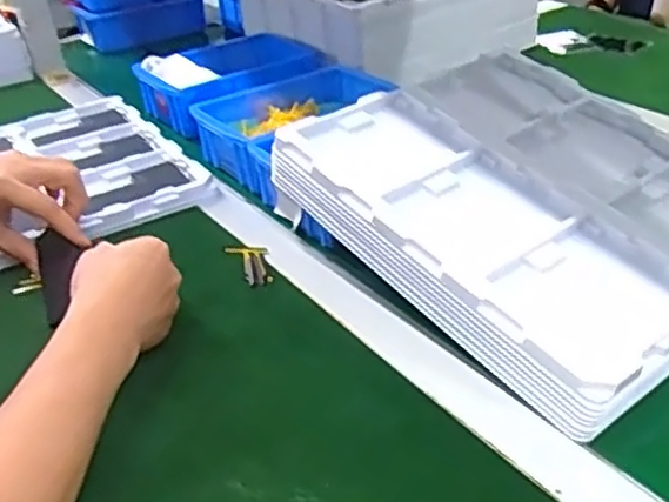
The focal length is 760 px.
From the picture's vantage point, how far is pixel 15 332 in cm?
60.4

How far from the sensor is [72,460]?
414 mm

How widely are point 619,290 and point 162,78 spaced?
65.0cm

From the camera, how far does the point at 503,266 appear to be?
1.651ft

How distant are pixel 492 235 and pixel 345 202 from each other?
106mm

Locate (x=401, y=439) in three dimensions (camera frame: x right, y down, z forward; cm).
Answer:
(4.1, 11.6, 47.2)

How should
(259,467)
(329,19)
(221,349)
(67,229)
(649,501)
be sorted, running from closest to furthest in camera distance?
1. (649,501)
2. (259,467)
3. (221,349)
4. (67,229)
5. (329,19)

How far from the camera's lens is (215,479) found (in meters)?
0.452

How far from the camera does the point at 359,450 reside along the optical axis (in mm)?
470

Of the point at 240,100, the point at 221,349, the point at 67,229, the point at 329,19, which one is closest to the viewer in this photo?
the point at 221,349

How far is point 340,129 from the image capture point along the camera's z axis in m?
0.618

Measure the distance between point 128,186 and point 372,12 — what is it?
0.370 metres

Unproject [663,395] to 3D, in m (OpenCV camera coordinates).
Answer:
(0.224, 0.098, 0.517)

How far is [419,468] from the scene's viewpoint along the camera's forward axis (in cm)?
45.5

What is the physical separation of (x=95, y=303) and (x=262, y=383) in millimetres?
121

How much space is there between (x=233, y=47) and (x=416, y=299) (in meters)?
0.628

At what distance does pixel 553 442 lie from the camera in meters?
0.451

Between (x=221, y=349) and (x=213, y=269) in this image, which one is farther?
(x=213, y=269)

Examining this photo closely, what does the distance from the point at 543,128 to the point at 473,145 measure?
71mm

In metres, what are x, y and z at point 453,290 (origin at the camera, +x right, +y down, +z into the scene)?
(0.076, 0.026, 0.487)

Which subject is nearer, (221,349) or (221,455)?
(221,455)

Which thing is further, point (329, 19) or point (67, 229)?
point (329, 19)

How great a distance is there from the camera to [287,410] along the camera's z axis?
1.632ft
